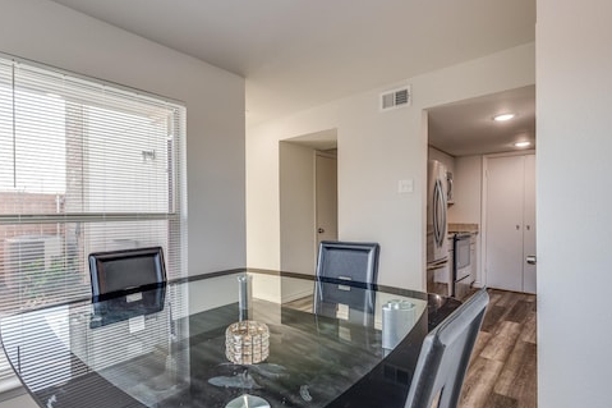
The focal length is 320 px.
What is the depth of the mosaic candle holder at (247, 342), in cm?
104.8
